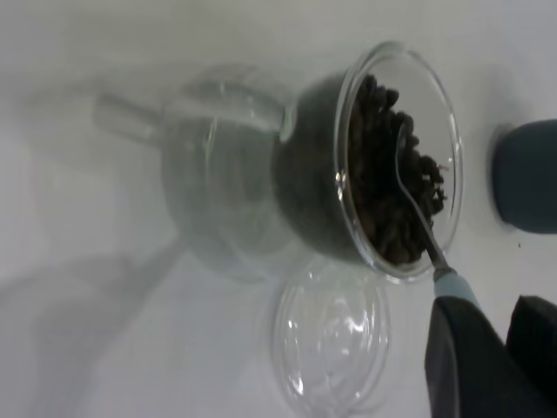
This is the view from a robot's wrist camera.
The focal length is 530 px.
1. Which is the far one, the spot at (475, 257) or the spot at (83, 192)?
The spot at (475, 257).
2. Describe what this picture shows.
A spoon rests in dark coffee beans inside a clear glass container on a white surface, with a clear round lid, a dark object and black gripper fingers nearby.
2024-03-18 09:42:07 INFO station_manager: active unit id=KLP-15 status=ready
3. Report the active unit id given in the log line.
The active unit id is KLP-15.
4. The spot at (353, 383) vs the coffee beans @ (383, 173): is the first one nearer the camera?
Nope.
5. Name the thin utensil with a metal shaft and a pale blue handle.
A spoon
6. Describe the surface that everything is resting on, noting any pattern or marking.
It is plain and whitish, with soft grey shadows and no clear pattern.
